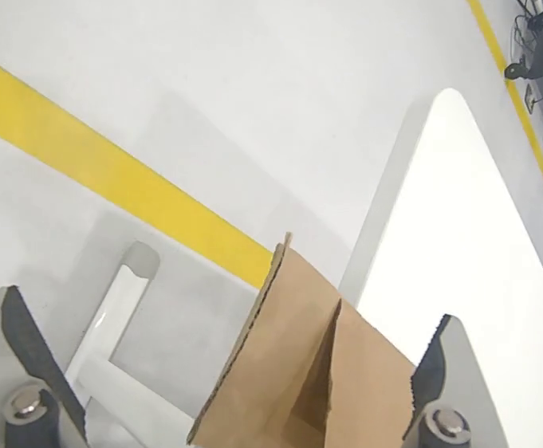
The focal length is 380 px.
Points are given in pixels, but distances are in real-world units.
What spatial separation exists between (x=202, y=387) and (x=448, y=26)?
1.61 metres

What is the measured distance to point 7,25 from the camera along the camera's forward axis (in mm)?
626

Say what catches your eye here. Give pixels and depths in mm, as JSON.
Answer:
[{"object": "carton", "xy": [299, 382], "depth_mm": 148}]

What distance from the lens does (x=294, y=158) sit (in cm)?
103.7

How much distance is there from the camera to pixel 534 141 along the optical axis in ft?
7.48

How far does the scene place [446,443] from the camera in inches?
2.88

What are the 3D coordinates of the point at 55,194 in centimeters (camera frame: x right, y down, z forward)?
(-37.1, -5.4, 64.7)

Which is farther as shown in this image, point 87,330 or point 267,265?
point 267,265

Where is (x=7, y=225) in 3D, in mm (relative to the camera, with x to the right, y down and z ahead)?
(-426, -3, 592)

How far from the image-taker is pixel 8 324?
84mm

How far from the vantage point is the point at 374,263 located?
0.627ft

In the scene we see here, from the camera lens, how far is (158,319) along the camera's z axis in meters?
0.74

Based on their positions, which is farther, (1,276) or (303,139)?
(303,139)

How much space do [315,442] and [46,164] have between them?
0.67 metres

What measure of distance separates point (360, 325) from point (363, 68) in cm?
120.6

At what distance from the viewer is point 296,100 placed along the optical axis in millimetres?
1050

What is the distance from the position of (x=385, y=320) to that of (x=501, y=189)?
165 millimetres

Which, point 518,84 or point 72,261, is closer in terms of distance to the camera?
point 72,261
